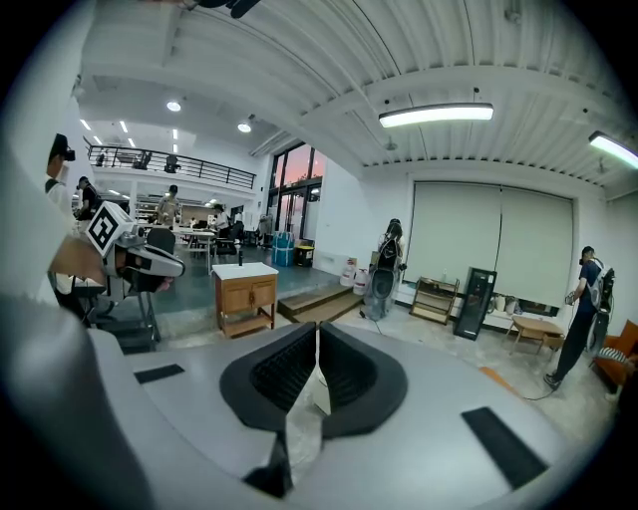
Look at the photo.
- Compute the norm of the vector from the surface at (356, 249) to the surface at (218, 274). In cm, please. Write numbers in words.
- Two hundred eighty-three centimetres.
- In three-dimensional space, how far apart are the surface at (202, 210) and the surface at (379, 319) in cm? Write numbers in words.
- Eight hundred thirty-two centimetres.
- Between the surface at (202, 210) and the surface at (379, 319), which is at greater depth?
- The surface at (202, 210).
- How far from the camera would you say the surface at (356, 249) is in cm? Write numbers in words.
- Three hundred forty-four centimetres.
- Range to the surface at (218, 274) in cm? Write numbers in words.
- One hundred twenty-five centimetres.
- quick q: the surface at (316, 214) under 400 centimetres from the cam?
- No.
